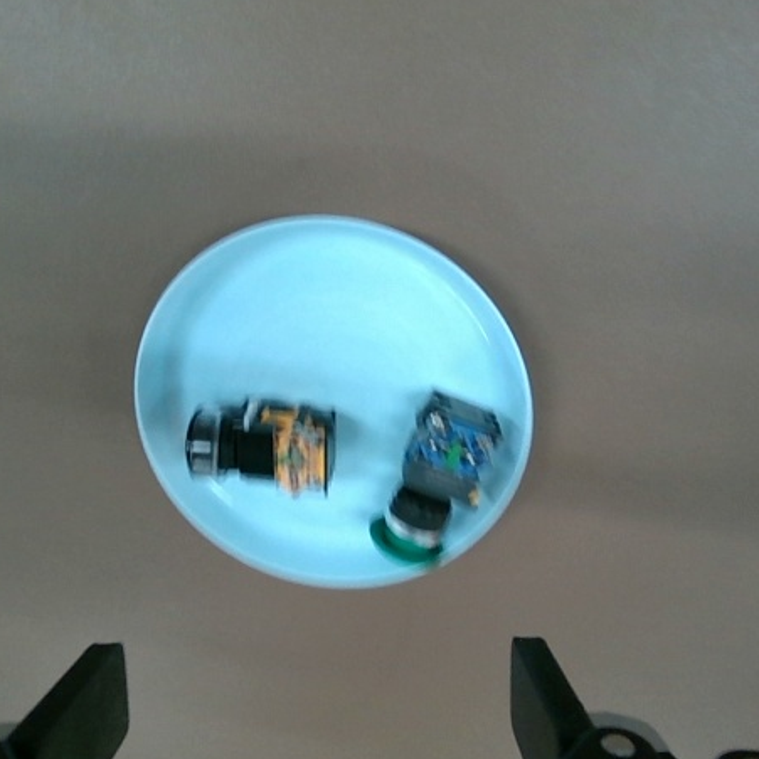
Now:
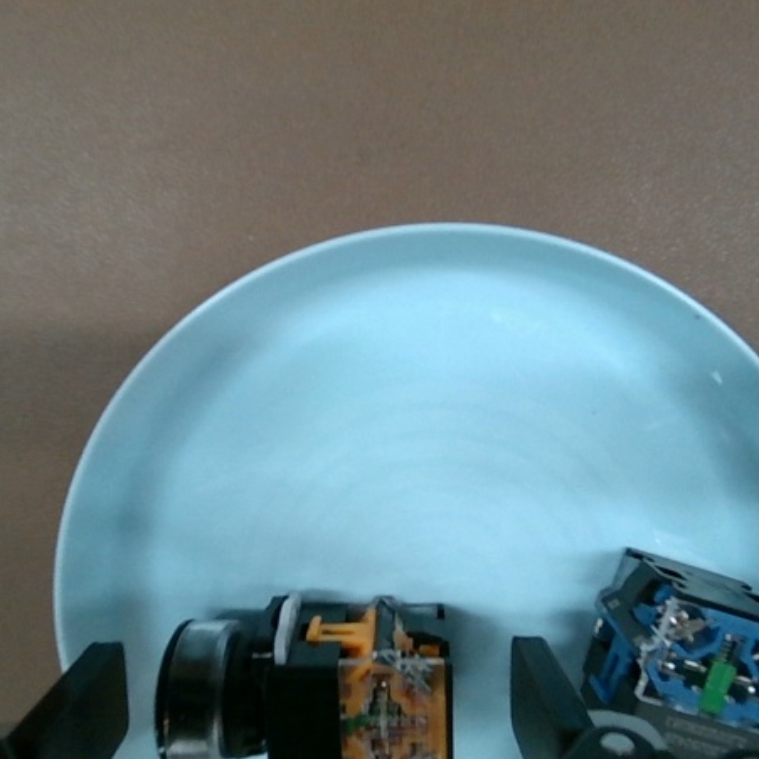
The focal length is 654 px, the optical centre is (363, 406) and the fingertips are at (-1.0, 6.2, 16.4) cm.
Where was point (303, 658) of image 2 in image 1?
[257, 430]
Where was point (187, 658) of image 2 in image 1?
[201, 426]
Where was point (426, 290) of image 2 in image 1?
[337, 244]
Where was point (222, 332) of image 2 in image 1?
[226, 258]
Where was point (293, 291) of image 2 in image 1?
[266, 241]
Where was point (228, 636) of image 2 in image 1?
[221, 418]
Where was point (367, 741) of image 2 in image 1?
[287, 469]
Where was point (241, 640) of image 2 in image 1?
[227, 419]
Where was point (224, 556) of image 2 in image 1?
[223, 372]
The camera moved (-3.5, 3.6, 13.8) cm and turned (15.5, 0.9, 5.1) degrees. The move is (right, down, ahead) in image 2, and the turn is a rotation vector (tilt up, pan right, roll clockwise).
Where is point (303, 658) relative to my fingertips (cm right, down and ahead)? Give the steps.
In image 1: (257, 430)
Lens distortion: small
Without the rotation = (257, 430) rotated by (-15.5, -0.9, -5.1) degrees = (252, 624)
Parallax in x = 252 - 303 = -51 px
Pixels from centre = 252 - 363 = -111 px
Depth = (focal length * move right - pixels from centre * move ahead) / parallax = (654 * (-3.5) - (-111) * 13.8) / (-51) = (-2289 - (-1531.8)) / (-51) = -757.2 / (-51) = 14.8 cm
Right of the camera = (x - centre x) * depth / focal length = (303 - 363) * 14.8 / 654 = -1.4 cm
Down from the camera = (y - centre y) * depth / focal length = (658 - 406) * 14.8 / 654 = 5.7 cm
Offset = (right, down, depth) - fingertips = (-1.4, 5.7, 14.8) - (-1.0, 6.2, 16.4) = (-0.4, -0.5, -1.6) cm
Between the fingers? yes
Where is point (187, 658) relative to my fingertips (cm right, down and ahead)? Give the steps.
In image 1: (201, 426)
Lens distortion: small, but there's too little parallax to triangulate reliably
Depth by eye: about 14.6 cm
Right of the camera = (x - centre x) * depth / focal length = (187 - 363) * 14.6 / 654 = -3.9 cm
Down from the camera = (y - centre y) * depth / focal length = (658 - 406) * 14.6 / 654 = 5.6 cm
Offset = (right, down, depth) - fingertips = (-3.9, 5.6, 14.6) - (-1.0, 6.2, 16.4) = (-2.9, -0.6, -1.8) cm
Between the fingers? maybe
